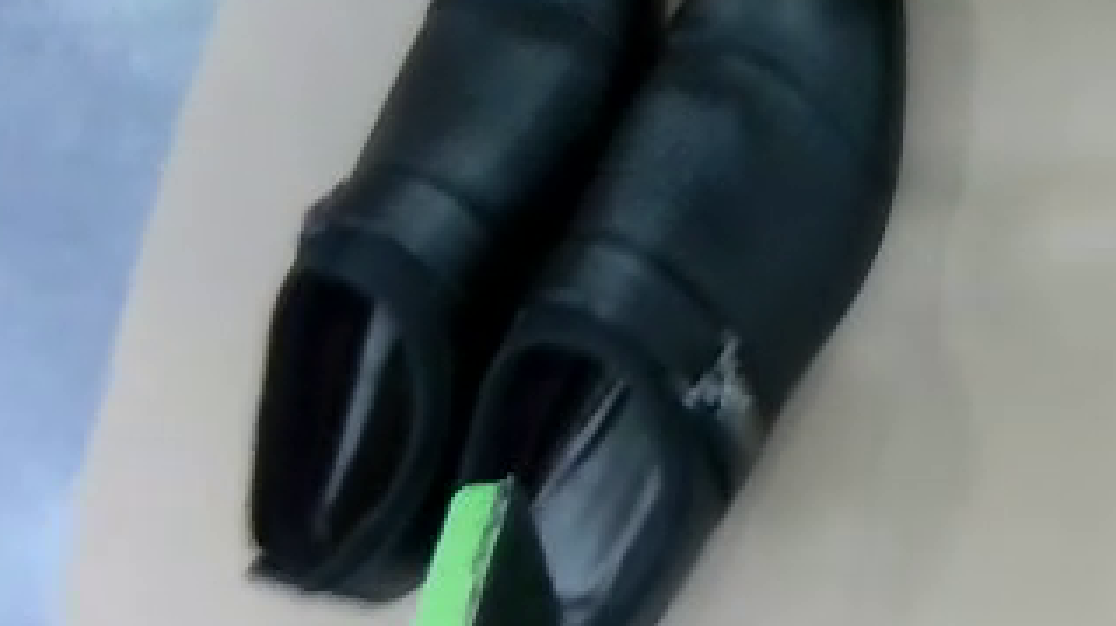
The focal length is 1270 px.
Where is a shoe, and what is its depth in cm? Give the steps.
Location: (711, 264)
Opposite edges: (576, 220), (821, 348)
Size in the image = √((821 − 576)² + (348 − 220)²) = 276 px
Actual size ≈ 8.6 cm
Depth = focal length × actual size ÷ size in the image = 1270 × 8.6 ÷ 276 = 39.6 cm
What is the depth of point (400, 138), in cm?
39.1
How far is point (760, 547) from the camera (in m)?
0.426
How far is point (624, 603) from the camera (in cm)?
35.7
